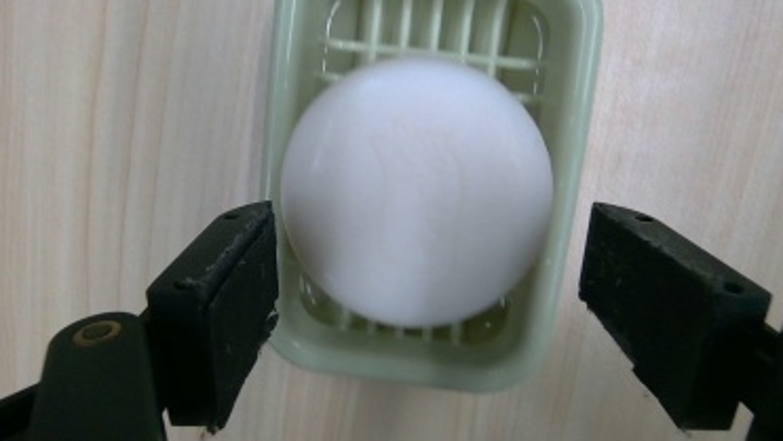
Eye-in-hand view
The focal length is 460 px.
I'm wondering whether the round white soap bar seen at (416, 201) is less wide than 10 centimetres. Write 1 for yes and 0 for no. 1
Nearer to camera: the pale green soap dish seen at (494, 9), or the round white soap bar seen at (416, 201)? the round white soap bar
